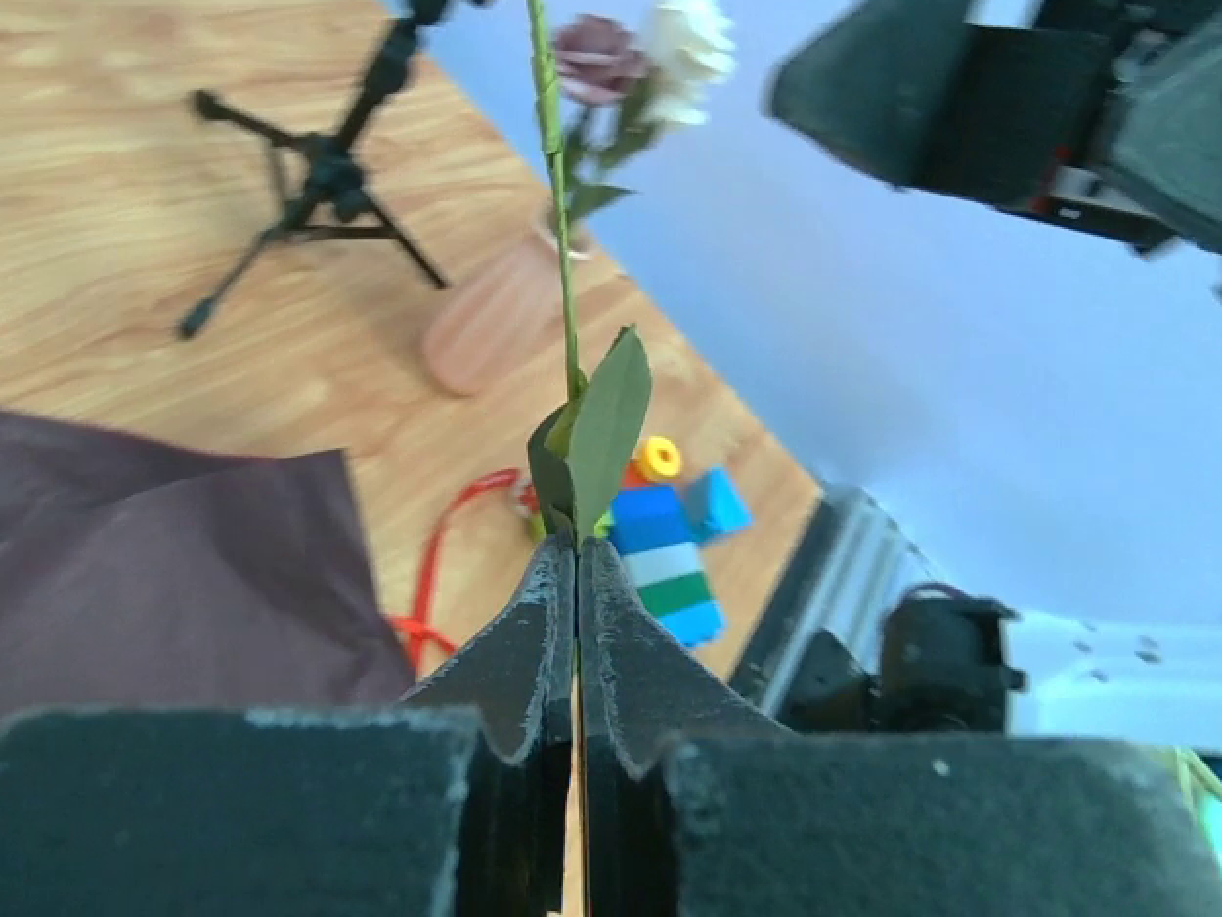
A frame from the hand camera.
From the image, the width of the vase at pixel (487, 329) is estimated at 6 cm.
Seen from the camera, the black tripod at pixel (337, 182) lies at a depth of 46 cm.
